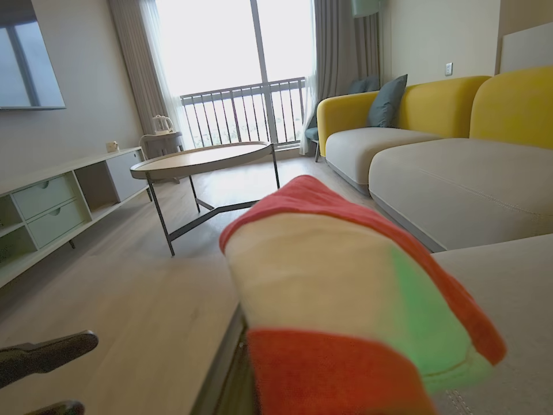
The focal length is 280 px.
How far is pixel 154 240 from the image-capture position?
1.746m

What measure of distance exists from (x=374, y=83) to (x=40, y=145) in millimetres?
3034

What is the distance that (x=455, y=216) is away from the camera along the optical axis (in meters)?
0.882

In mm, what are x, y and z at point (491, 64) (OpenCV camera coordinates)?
(1355, -903, 1724)

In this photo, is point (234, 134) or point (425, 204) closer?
point (425, 204)

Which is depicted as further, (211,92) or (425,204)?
(211,92)

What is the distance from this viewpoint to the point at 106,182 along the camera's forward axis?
1.995 metres

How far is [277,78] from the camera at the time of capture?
11.469 ft

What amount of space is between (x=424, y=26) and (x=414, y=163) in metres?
1.919

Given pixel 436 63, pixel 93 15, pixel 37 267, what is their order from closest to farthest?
pixel 37 267 → pixel 436 63 → pixel 93 15

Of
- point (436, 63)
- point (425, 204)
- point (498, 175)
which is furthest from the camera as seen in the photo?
point (436, 63)

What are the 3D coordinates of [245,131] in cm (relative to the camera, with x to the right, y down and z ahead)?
(-39.9, -99.5, 370.2)

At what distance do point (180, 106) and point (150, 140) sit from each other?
70.1cm

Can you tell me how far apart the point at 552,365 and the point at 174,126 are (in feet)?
11.765

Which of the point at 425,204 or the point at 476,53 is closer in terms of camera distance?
the point at 425,204

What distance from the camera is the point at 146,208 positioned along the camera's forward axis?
243.1 centimetres

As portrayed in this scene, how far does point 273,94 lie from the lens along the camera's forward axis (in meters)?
3.567

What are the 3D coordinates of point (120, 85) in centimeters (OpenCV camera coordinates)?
(-165.6, -129.8, 300.5)

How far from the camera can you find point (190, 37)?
328.2 cm

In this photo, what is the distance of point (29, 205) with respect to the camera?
133.8 cm

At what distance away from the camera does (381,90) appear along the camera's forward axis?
2.461 metres

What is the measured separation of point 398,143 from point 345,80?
2.028 m

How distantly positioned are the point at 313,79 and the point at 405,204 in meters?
2.589
